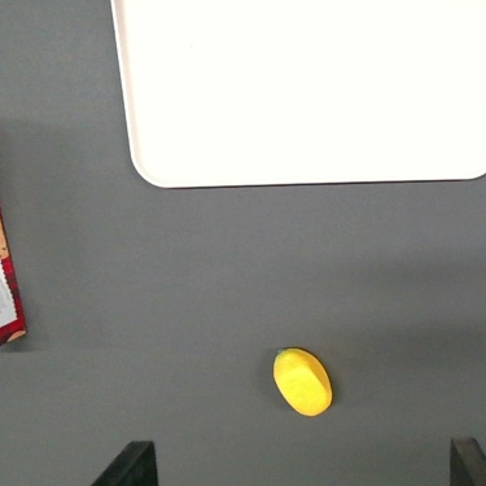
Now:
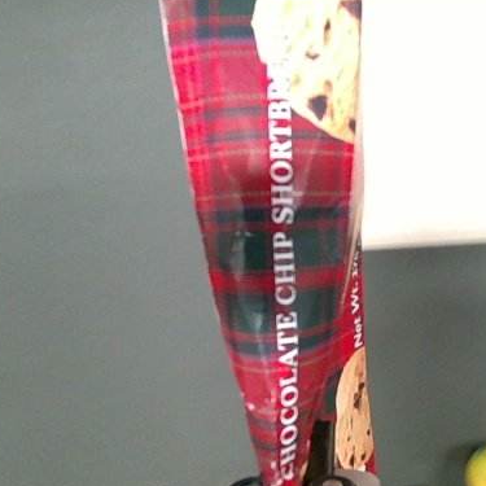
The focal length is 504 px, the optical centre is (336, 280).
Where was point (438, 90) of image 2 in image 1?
[209, 75]
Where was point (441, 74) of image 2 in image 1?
[211, 63]
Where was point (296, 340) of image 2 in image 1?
out of view
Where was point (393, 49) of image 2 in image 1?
[174, 44]
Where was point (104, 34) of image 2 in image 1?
out of view
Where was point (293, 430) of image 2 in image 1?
moved
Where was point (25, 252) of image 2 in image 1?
out of view
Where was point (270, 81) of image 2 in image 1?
out of view
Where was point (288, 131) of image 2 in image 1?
out of view
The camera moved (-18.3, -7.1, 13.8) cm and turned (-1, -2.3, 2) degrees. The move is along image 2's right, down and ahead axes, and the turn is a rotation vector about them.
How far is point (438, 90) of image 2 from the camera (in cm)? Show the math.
Same point in image 1: (209, 75)
Lens distortion: small
Without the rotation = (209, 75) rotated by (1, 2.3, -2) degrees = (222, 71)
Shift in x = 222 − 438 = -216 px
Pixels from centre = 222 − 336 = -114 px
Depth = (focal length × move right − pixels from centre × move ahead) ÷ shift = (504 × (-18.3) − (-114) × 13.8) ÷ (-216) = (-9223.2 − (-1573.2)) ÷ (-216) = -7650 ÷ (-216) = 35.4 cm
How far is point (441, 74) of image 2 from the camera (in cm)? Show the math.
Same point in image 1: (211, 63)
Lens distortion: small
Without the rotation = (211, 63) rotated by (1, 2.3, -2) degrees = (224, 59)
Shift in x = 224 − 441 = -217 px
Pixels from centre = 224 − 336 = -112 px
Depth = (focal length × move right − pixels from centre × move ahead) ÷ shift = (504 × (-18.3) − (-112) × 13.8) ÷ (-217) = (-9223.2 − (-1545.6)) ÷ (-217) = -7677.6 ÷ (-217) = 35.4 cm
